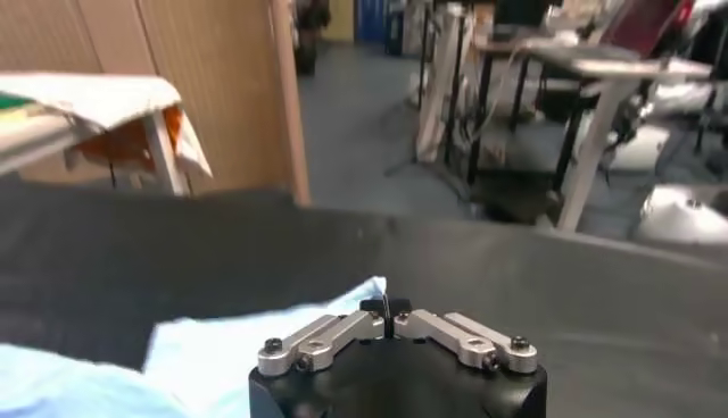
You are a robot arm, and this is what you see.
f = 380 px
Determine the distance from the shirt at column 229, row 340 to pixel column 47, row 23. (Unit: cm) No need to be exact.
=> approximately 217 centimetres
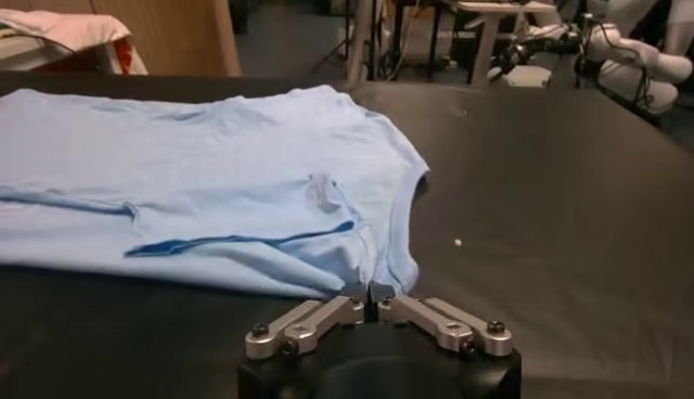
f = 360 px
Determine the distance from pixel column 213, row 56 to pixel column 287, row 60. (Unit: cm) No need to be exact.
=> approximately 180 centimetres
